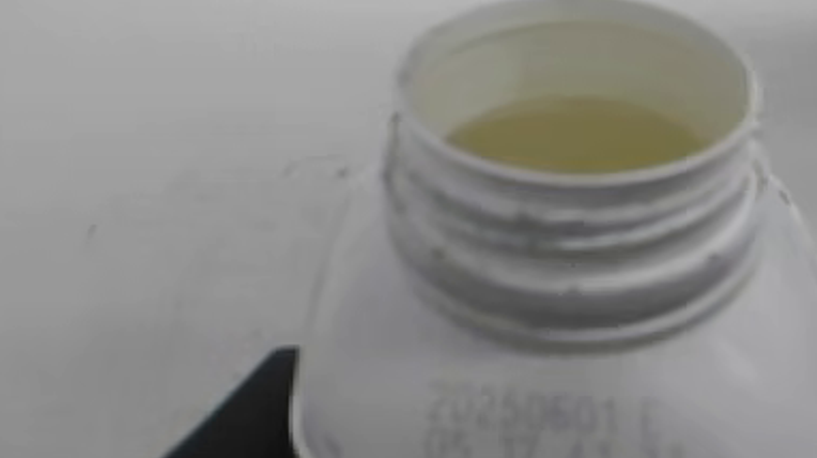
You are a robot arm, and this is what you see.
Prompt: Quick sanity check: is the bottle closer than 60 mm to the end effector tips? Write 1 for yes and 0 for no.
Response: 1

